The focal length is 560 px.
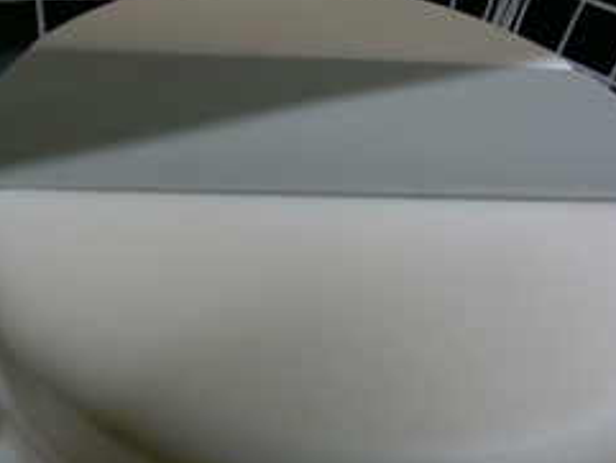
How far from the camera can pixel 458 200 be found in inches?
2.71

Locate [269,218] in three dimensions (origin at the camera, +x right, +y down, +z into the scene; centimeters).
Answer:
(-0.5, -0.1, 6.3)

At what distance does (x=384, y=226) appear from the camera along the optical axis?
0.213 feet

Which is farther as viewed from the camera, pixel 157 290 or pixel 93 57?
pixel 93 57

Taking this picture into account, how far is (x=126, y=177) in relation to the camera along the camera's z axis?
0.209 feet

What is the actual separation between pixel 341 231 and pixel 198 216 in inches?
0.64

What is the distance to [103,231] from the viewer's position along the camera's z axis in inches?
2.32

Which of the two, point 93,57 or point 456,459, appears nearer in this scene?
point 456,459

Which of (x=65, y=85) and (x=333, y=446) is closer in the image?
(x=333, y=446)

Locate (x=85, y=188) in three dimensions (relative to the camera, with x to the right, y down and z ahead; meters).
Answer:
(-0.026, -0.005, 0.062)

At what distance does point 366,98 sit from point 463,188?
0.063 ft

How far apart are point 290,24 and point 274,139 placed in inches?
1.13

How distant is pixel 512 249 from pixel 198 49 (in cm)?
5.2

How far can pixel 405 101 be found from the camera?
80 millimetres

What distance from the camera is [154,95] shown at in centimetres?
7.3

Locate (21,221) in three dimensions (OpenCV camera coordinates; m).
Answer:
(-0.032, -0.001, 0.058)

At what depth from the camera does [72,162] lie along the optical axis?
0.064 meters

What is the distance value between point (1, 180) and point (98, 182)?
0.011 meters

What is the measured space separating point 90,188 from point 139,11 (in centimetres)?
3.9

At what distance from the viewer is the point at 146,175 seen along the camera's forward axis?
0.210 feet

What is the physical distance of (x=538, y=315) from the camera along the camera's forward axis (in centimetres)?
6.1
